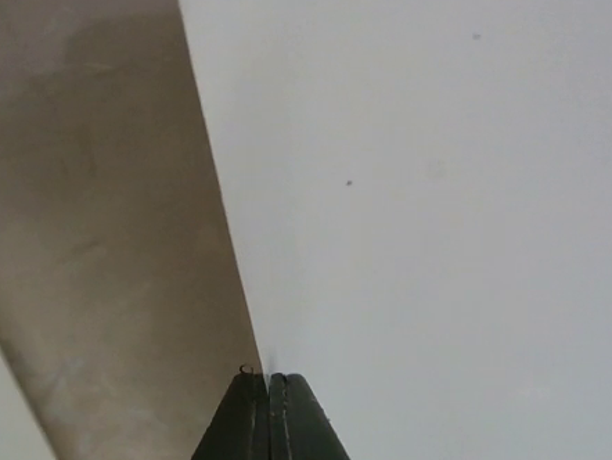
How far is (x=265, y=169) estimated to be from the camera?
6.58 inches

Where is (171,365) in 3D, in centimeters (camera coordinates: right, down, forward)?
(-4.9, 4.9, 19.6)

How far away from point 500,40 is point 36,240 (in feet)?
0.557

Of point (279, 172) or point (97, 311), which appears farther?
point (97, 311)

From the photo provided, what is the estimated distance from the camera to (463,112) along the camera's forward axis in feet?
0.554

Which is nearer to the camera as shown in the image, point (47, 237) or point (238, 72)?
point (238, 72)

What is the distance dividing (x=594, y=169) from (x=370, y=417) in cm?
10.6

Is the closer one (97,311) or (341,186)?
(341,186)

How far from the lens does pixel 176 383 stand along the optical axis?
19.6cm

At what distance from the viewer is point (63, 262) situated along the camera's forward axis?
0.189 meters

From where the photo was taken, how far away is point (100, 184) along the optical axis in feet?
0.620

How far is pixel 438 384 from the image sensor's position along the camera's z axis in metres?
0.175

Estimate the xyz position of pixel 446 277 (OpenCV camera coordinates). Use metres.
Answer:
(0.043, 0.014, 0.170)

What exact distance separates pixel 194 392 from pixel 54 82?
123mm

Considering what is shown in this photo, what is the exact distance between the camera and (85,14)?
7.26 inches

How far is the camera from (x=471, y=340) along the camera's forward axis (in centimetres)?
17.3

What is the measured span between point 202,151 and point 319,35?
59 mm

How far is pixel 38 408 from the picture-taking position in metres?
0.190

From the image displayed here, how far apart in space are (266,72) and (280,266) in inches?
2.37

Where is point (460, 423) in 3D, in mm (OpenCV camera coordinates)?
(49, 61, 177)

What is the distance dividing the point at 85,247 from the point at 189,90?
2.66 inches
